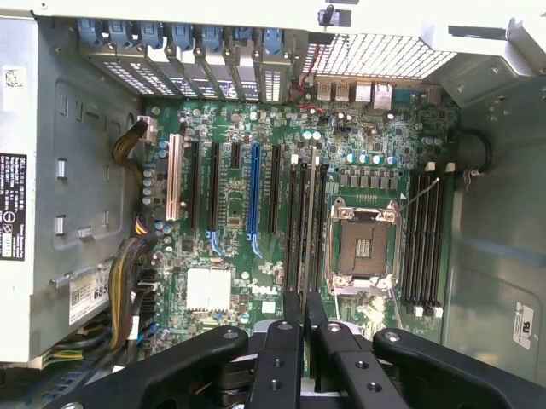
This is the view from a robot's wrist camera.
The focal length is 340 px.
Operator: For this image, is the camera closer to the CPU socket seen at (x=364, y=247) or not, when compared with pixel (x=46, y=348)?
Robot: No
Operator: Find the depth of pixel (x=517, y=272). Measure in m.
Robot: Approx. 0.262m
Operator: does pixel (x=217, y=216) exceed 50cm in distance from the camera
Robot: No
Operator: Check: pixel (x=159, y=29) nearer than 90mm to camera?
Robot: No
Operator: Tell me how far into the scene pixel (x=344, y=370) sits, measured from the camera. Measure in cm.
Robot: Approx. 8.3cm
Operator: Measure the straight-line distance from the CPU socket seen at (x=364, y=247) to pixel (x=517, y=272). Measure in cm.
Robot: Approx. 13.1cm
